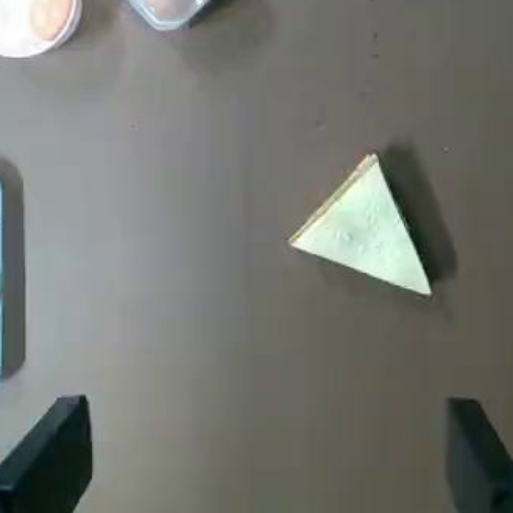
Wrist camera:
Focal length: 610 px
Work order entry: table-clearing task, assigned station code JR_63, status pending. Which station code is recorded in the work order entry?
JR_63

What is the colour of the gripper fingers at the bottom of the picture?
The gripper fingers are black.

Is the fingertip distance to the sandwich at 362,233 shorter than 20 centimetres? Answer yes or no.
no

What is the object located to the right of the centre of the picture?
A triangular sandwich

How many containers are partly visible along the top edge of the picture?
Two containers

